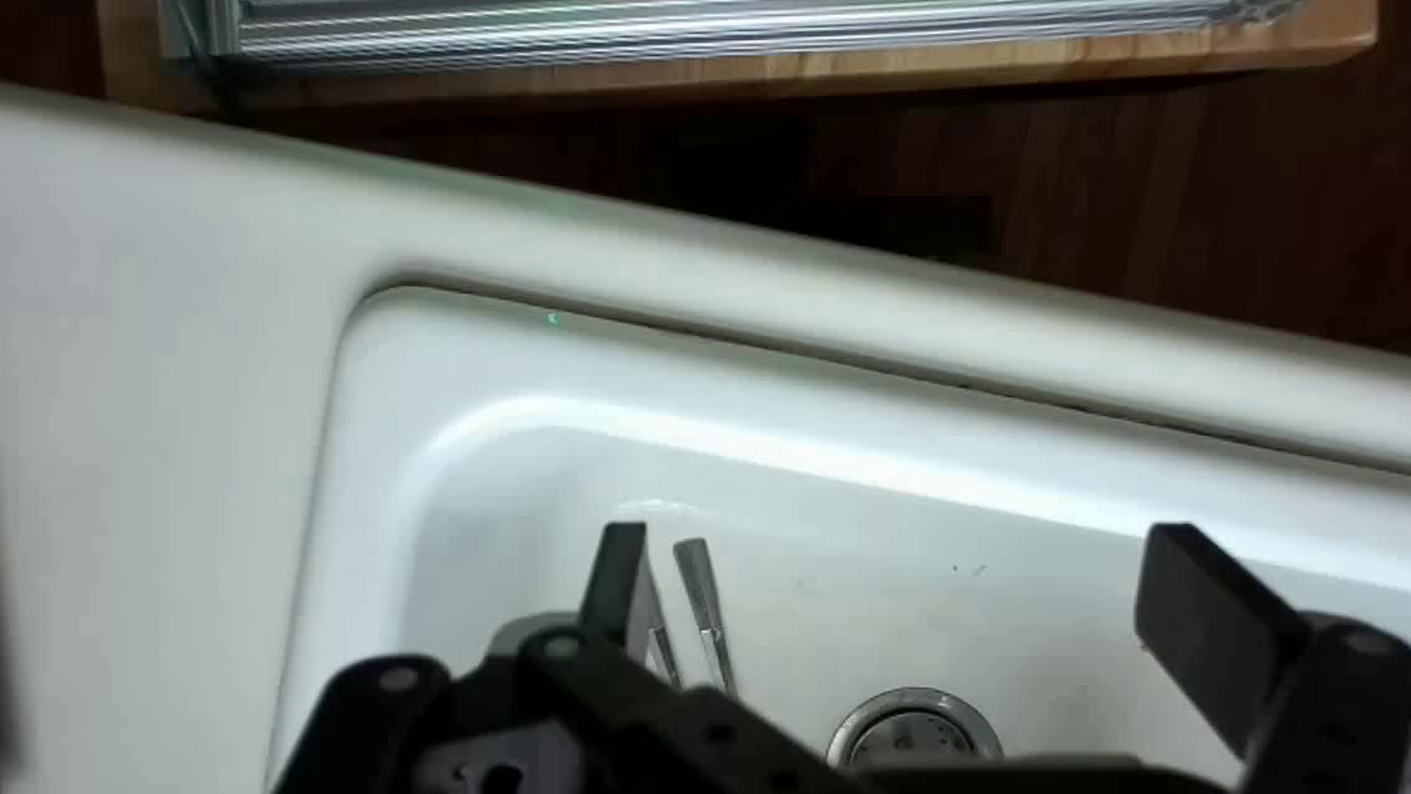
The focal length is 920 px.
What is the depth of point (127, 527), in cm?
38.5
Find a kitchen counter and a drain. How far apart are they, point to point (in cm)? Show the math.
Kitchen counter: at (105, 371), depth ≈ 37.9 cm
Drain: at (917, 734), depth ≈ 58.1 cm
Offset in the image plane ≈ 43.4 cm
Depth offset = 58.1 - 37.9 = 20.2 cm
Straight-line distance = √(offset in the image plane² + depth offset²) = √(43.4² + 20.2²) = 47.9 cm
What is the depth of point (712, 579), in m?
0.560
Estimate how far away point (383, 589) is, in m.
0.379
